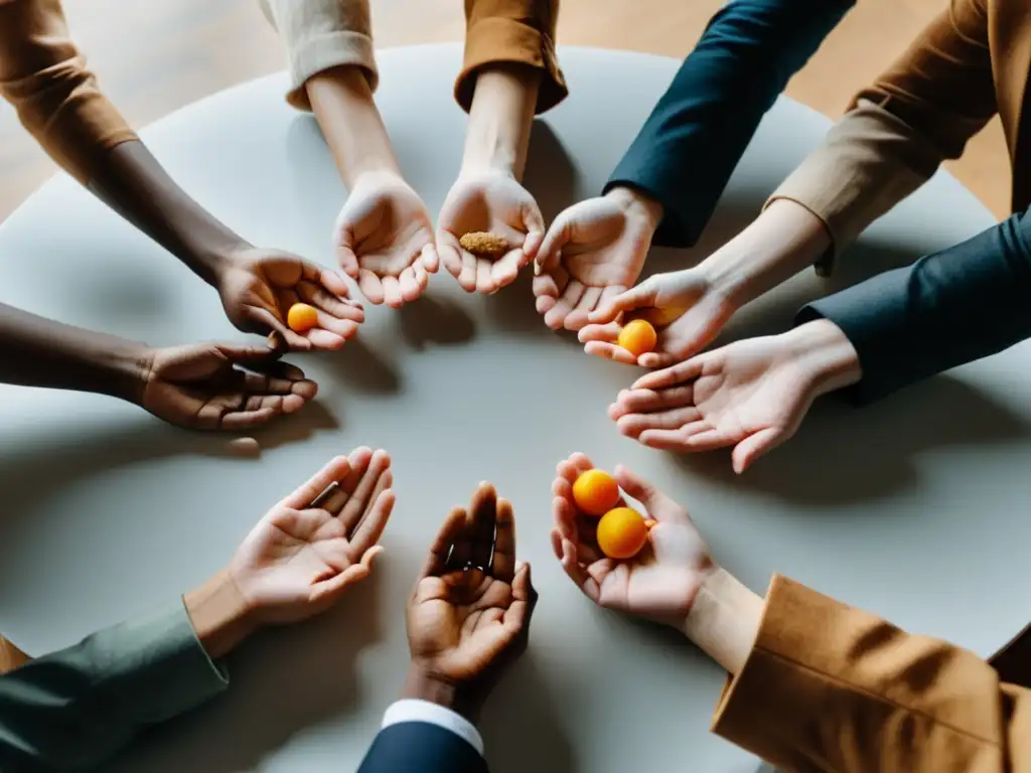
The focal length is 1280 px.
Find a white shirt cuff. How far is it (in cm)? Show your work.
Location: (433, 719)
Endpoints: (390, 705), (482, 739)
Apparent size = sqrt((482 - 390)^2 + (739 - 705)^2) = 98 px
Physical size: about 8.0 cm
Distance from the camera = focal length * physical size / apparent size = 1280 * 8.0 / 98 = 104.5 cm
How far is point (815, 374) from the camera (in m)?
1.201
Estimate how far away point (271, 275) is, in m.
1.292
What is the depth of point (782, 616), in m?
1.040
